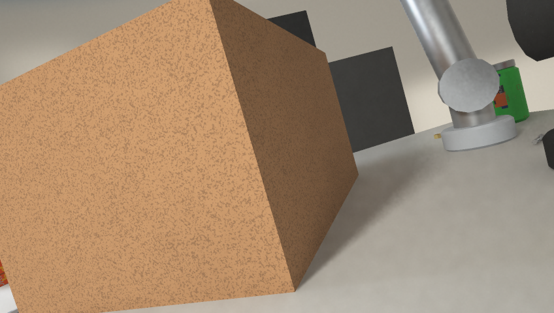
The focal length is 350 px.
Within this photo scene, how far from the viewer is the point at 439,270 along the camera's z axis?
222 mm

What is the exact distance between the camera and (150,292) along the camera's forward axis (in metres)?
0.294

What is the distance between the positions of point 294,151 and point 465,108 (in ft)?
1.197

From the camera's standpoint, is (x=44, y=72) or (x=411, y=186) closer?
(x=44, y=72)

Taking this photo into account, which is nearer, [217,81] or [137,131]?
[217,81]

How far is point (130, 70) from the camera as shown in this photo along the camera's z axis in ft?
0.868

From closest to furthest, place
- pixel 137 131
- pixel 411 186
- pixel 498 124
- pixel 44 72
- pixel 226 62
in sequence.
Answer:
1. pixel 226 62
2. pixel 137 131
3. pixel 44 72
4. pixel 411 186
5. pixel 498 124

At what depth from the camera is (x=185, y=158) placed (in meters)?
0.261

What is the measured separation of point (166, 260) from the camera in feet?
0.927

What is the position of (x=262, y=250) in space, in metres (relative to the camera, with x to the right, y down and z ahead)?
(-0.010, 0.068, 0.252)

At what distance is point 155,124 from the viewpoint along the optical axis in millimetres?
265

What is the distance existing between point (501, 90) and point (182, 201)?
0.670 m

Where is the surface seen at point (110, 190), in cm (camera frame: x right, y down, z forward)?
(-13.7, 2.8, 29.0)

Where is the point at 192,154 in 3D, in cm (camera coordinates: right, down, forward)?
(-6.2, -0.2, 25.9)

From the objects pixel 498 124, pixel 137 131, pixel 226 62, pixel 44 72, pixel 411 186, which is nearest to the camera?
pixel 226 62

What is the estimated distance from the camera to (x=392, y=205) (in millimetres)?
387

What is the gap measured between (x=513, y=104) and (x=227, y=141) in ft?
2.158

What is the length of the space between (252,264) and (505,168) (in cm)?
32.1

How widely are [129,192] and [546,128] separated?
0.609 m

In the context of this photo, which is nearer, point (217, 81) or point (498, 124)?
point (217, 81)

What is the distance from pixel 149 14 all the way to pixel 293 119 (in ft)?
0.512

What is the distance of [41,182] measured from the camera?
12.42 inches

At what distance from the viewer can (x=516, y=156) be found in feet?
1.440
